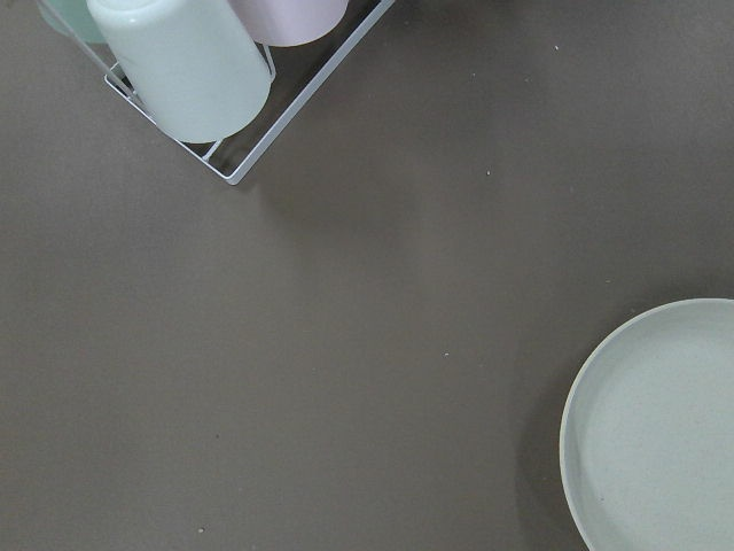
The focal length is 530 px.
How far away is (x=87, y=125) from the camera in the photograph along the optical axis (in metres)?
0.413

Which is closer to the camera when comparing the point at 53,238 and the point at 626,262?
the point at 626,262

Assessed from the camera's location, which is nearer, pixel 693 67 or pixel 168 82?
pixel 168 82

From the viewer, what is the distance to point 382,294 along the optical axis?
1.243 ft

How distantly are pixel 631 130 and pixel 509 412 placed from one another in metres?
0.221

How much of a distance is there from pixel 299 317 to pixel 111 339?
138 millimetres

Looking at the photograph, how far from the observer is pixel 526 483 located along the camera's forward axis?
1.160 feet

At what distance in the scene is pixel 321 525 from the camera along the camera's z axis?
0.357m

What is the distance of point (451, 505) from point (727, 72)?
368 mm

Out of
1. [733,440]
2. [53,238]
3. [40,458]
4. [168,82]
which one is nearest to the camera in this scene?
[168,82]

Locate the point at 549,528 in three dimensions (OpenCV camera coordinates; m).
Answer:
(0.119, 0.163, 0.348)

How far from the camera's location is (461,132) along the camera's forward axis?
0.394m

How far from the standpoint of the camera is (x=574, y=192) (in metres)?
0.382

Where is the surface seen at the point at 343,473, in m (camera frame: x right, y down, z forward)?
(-0.016, 0.132, 0.361)

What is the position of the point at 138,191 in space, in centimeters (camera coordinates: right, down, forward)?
(-17.3, -6.6, 40.2)

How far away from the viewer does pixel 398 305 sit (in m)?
0.377

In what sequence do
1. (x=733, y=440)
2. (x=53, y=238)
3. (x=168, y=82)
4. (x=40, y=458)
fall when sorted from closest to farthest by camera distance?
(x=168, y=82) → (x=733, y=440) → (x=40, y=458) → (x=53, y=238)

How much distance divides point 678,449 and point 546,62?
0.941ft

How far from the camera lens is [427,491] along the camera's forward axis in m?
0.356

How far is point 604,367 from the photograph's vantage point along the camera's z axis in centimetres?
35.4

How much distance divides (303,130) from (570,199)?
202 mm

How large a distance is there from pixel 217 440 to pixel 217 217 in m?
0.159
